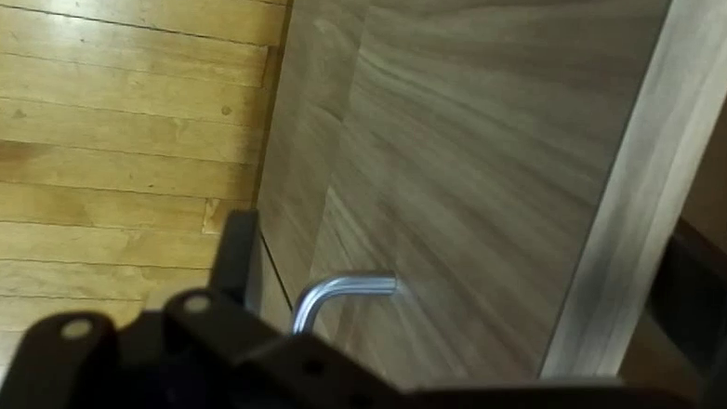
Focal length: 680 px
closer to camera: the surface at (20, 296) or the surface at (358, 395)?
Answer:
The closer one is the surface at (358, 395).
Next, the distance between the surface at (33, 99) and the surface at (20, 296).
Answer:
approx 30.6 centimetres
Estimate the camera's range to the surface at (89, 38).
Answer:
Roughly 88.7 centimetres from the viewpoint.
